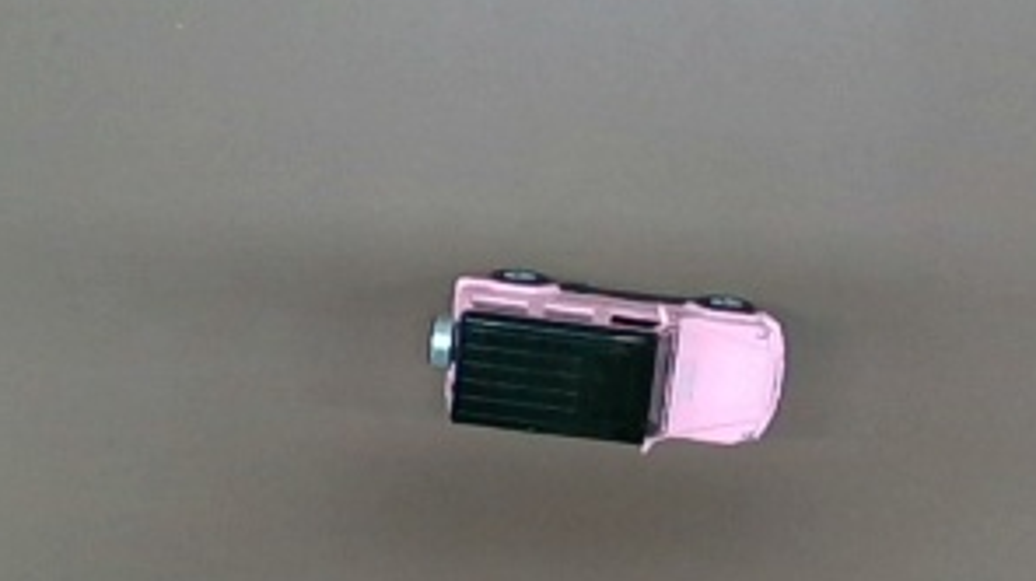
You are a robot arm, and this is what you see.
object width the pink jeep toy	54 millimeters
